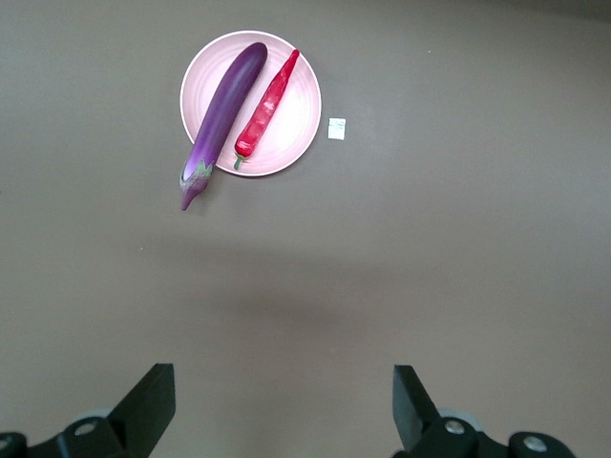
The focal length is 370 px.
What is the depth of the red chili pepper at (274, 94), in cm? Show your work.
Physical span ≈ 16.5 cm
Edge pixels: (237, 157), (299, 53)
Span in pixels = √((299 - 237)² + (157 - 53)²) = 121 px
Distance = focal length × physical span / span in pixels = 370 × 16.5 / 121 = 50.5 cm
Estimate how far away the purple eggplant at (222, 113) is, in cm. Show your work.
Physical span ≈ 23.8 cm
Edge pixels: (182, 199), (256, 43)
Span in pixels = √((256 - 182)² + (199 - 43)²) = 173 px
Distance = focal length × physical span / span in pixels = 370 × 23.8 / 173 = 50.9 cm
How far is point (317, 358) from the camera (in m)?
0.598
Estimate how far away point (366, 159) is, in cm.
55.6
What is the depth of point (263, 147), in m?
0.545
